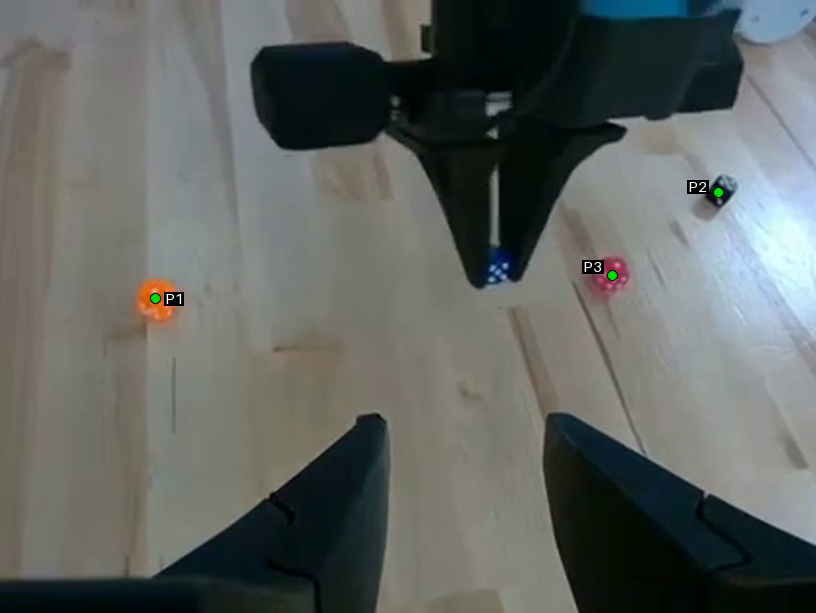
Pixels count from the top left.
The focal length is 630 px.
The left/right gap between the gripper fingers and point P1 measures 133 mm to the left.
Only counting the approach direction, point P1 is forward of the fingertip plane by 182 mm.
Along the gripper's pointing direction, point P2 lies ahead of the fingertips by 315 mm.
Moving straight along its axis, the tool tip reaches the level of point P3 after 241 mm.
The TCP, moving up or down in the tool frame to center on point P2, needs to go 5 mm up.
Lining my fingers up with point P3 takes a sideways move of 93 mm to the right.
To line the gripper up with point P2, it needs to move 179 mm to the right.
